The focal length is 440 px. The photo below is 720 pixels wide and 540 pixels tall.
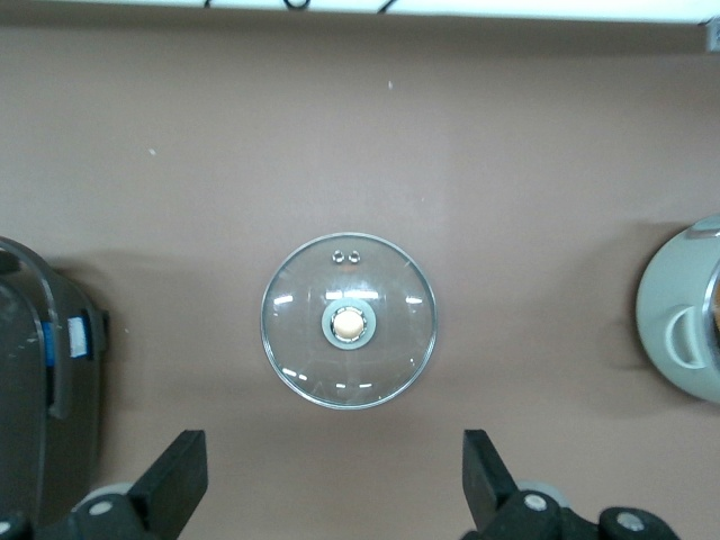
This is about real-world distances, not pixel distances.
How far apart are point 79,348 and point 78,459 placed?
0.441 feet

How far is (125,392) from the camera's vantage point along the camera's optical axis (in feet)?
1.93

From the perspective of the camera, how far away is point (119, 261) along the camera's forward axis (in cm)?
58.9

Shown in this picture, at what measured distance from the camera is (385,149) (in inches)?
23.68

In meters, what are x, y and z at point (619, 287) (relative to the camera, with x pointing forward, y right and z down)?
(0.610, 0.360, 0.018)

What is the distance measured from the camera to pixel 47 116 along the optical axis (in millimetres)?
587

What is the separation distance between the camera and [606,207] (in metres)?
0.61

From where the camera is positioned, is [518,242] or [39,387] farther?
[518,242]

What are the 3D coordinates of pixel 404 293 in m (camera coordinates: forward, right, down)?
(0.602, 0.056, 0.025)

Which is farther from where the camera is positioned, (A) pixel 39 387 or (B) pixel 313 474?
(B) pixel 313 474

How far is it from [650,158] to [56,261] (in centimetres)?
83.7

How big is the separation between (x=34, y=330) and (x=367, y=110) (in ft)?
1.55

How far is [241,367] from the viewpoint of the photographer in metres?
0.59

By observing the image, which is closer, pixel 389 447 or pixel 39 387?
pixel 39 387

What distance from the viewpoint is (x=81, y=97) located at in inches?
23.16

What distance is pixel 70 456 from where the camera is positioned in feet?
1.61

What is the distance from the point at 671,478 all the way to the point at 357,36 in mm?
760
